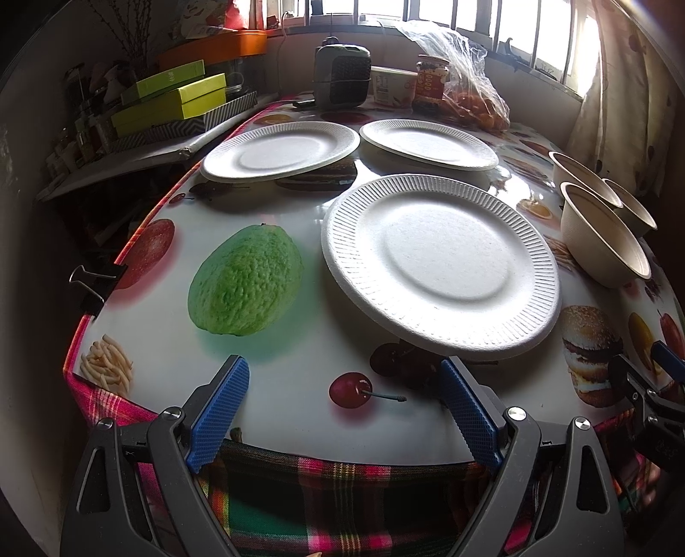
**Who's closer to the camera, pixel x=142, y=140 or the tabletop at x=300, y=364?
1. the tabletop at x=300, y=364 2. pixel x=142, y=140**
1. the tabletop at x=300, y=364

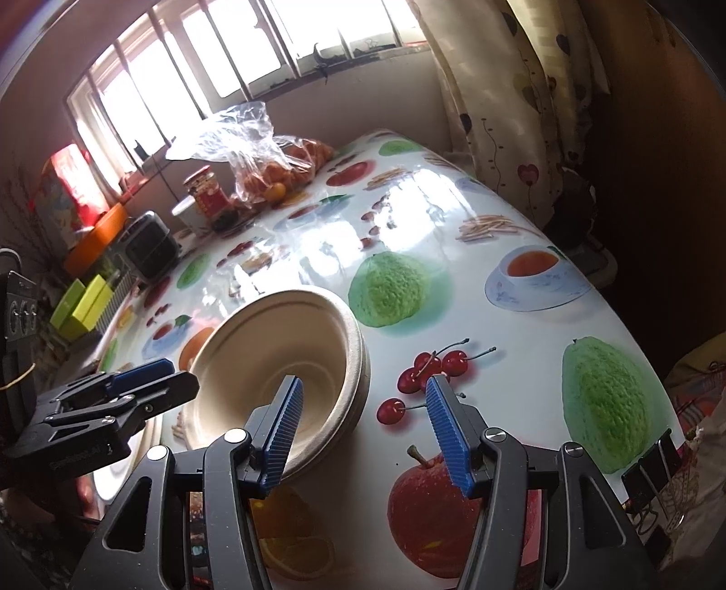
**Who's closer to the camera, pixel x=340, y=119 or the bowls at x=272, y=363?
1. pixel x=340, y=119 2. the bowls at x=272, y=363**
2. the bowls at x=272, y=363

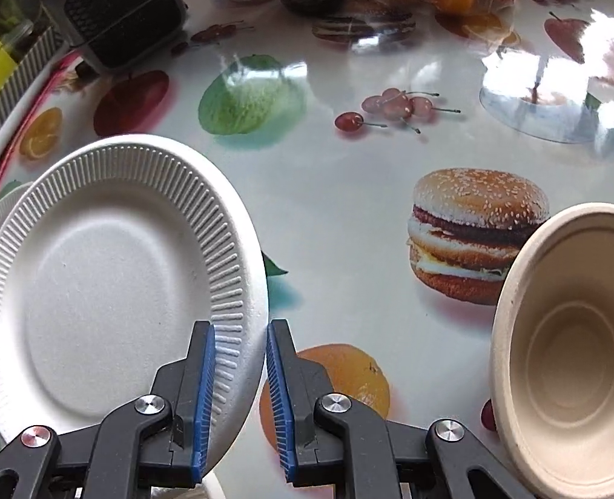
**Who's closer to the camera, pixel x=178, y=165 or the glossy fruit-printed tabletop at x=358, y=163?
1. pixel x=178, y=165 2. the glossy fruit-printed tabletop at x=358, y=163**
1. pixel x=178, y=165

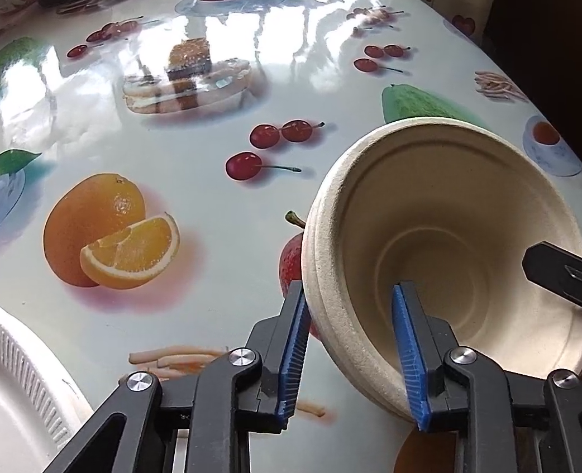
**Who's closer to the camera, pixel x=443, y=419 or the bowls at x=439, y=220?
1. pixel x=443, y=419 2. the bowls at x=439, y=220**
1. pixel x=443, y=419

